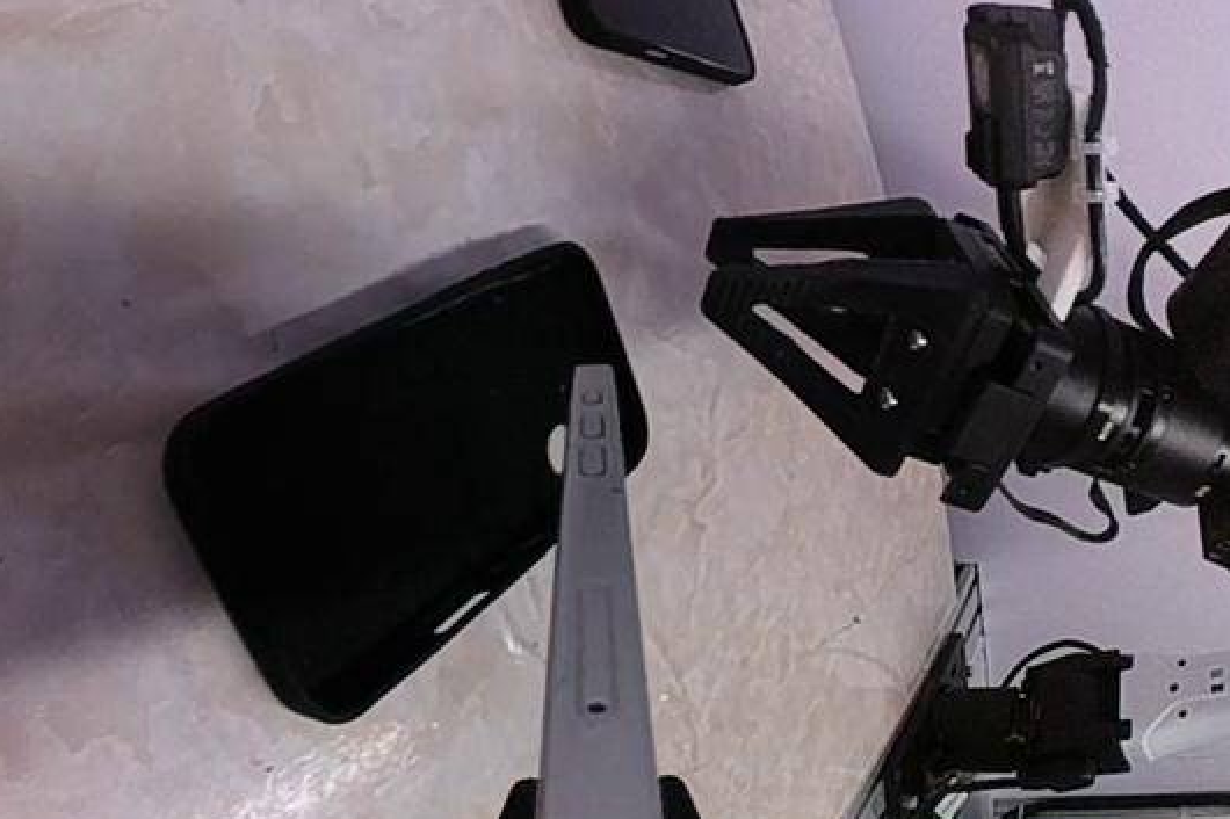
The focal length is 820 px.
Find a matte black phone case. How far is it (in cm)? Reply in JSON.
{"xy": [363, 490], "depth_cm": 18.5}
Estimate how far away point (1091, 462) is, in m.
0.24
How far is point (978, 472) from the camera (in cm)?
22.4
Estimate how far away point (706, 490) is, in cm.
31.9
